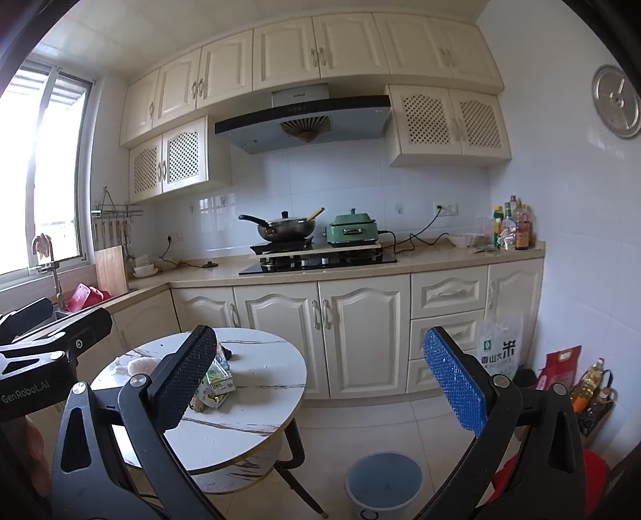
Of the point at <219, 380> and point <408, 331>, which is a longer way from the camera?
Point <408, 331> is the more distant one.
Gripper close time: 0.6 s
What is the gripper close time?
The gripper close time is 0.6 s.
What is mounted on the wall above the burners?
It is a range hood.
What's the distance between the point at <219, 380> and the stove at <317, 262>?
80.2 cm
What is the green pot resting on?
The stove
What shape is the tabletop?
Round
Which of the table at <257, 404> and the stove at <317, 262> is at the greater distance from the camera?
The stove, by depth.
